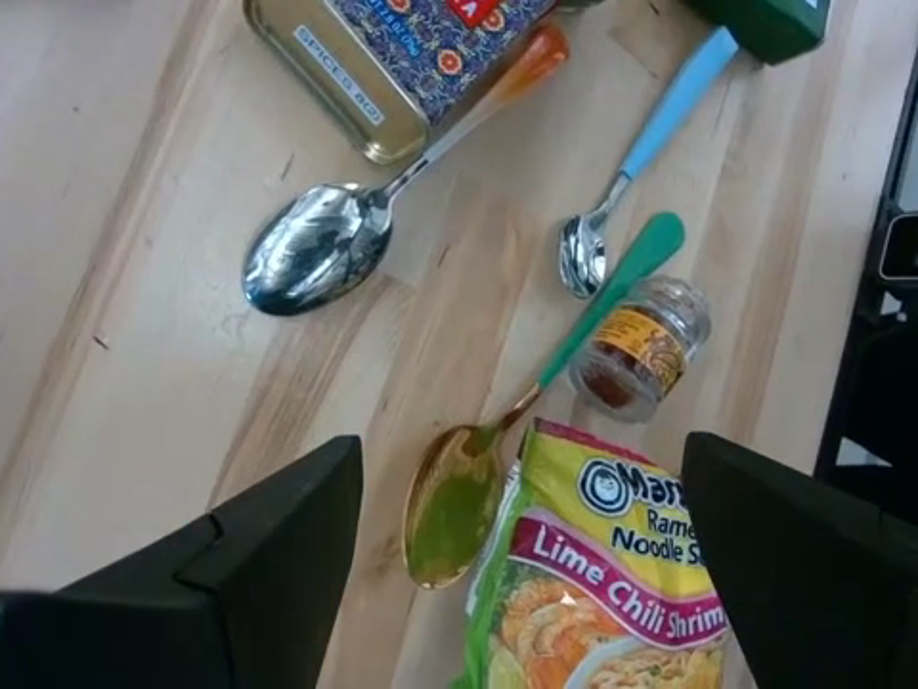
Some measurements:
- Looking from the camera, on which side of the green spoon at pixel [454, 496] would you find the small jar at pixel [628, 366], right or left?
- Right.
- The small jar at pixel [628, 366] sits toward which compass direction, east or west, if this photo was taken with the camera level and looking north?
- East.
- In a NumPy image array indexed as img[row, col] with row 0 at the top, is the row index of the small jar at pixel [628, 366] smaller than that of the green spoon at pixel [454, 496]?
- Yes.
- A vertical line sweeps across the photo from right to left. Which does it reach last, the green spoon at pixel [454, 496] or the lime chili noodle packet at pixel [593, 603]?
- The green spoon.
